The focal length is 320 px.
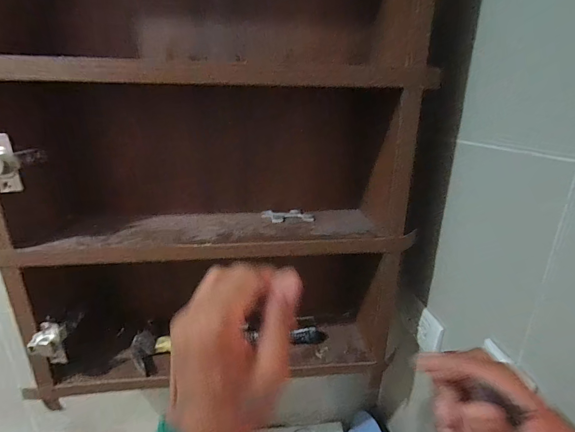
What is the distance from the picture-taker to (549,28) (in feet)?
0.981

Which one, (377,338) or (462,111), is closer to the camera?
(462,111)

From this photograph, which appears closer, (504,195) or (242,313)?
(242,313)

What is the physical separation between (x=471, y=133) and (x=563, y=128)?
4.61 inches

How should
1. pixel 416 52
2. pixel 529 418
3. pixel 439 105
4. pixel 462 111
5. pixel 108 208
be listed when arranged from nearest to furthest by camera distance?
pixel 529 418 → pixel 416 52 → pixel 462 111 → pixel 439 105 → pixel 108 208

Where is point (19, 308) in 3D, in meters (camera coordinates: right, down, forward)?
(-0.346, 0.119, 0.414)

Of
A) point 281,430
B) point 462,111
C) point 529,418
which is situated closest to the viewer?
point 529,418

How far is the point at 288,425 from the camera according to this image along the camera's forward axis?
708mm

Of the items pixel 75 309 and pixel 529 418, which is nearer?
pixel 529 418

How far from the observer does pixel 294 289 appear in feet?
0.785

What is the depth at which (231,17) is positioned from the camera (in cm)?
43.9

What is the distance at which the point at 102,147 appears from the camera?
0.478 m

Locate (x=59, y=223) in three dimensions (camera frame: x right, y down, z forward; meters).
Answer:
(-0.337, 0.011, 0.474)

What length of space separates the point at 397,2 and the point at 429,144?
0.636 feet

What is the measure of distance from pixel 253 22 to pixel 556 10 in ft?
1.118

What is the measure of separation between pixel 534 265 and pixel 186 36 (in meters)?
0.506

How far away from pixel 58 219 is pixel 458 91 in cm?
58.5

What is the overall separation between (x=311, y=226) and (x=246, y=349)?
27.1cm

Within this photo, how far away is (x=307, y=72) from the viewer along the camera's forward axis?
449 millimetres

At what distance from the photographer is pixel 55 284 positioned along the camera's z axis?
1.529 feet

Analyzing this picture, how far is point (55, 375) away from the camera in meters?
0.449

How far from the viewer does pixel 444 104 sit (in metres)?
0.439

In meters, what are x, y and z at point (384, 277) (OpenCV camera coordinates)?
(0.136, 0.086, 0.451)
